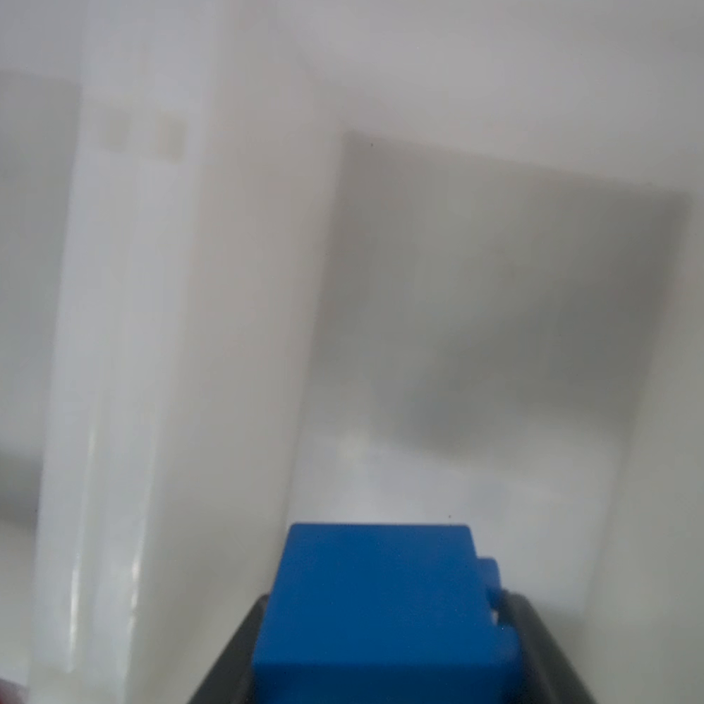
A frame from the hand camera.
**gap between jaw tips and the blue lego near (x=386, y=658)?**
2.3 centimetres

